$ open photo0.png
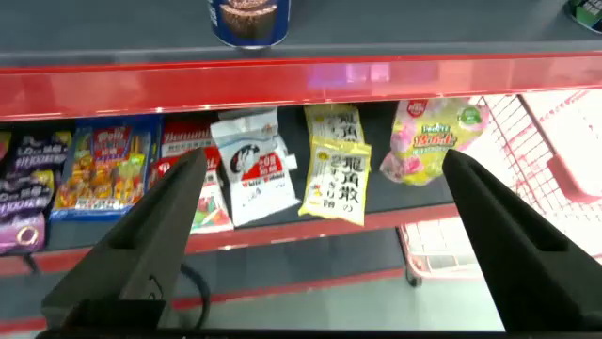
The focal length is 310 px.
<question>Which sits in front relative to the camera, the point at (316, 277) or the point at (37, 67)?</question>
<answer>point at (37, 67)</answer>
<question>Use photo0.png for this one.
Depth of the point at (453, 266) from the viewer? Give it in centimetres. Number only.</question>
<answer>105.0</answer>
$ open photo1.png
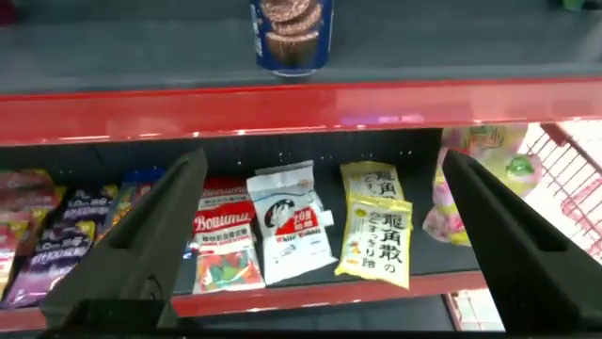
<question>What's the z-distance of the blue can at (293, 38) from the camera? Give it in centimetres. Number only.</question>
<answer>23.6</answer>
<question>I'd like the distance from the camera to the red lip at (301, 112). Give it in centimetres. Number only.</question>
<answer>26.1</answer>
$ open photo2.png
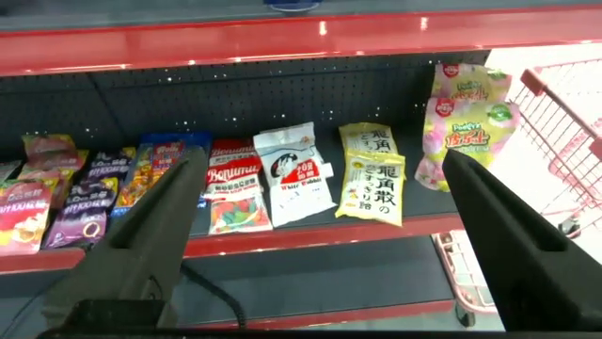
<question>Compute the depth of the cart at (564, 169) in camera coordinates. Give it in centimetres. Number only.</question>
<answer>59.8</answer>
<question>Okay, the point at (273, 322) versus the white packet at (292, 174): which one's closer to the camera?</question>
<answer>white packet at (292, 174)</answer>
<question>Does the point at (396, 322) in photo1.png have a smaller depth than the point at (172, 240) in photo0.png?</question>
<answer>No</answer>
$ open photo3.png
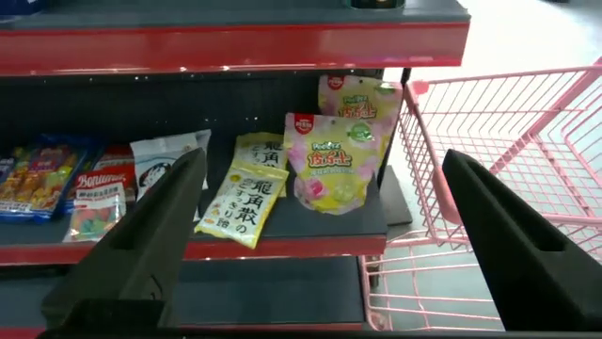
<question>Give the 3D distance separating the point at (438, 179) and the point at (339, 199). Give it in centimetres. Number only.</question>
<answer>21.7</answer>
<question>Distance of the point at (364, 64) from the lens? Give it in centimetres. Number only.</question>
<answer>30.6</answer>
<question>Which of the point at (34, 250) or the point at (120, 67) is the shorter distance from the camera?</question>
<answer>point at (120, 67)</answer>
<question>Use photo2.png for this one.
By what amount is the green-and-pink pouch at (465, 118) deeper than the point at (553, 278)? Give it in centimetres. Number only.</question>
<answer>52.5</answer>
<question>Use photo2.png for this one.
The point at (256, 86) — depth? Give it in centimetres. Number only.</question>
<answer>70.7</answer>
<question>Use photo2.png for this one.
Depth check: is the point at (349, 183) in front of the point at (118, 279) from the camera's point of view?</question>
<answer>No</answer>
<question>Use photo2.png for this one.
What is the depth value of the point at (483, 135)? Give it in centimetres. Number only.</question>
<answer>59.9</answer>
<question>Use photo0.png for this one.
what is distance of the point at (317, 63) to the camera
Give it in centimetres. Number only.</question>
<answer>25.8</answer>
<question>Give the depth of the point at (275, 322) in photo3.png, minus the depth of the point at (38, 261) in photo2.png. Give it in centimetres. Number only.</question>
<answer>25.2</answer>
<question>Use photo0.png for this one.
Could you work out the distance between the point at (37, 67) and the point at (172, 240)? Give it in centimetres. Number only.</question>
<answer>22.7</answer>
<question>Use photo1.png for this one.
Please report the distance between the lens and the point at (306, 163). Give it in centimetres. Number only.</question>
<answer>72.5</answer>
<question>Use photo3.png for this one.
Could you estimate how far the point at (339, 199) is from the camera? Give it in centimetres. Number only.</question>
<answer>61.1</answer>
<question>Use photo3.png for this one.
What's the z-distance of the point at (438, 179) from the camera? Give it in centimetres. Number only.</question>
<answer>43.5</answer>
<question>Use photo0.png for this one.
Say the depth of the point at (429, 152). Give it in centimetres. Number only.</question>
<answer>61.6</answer>
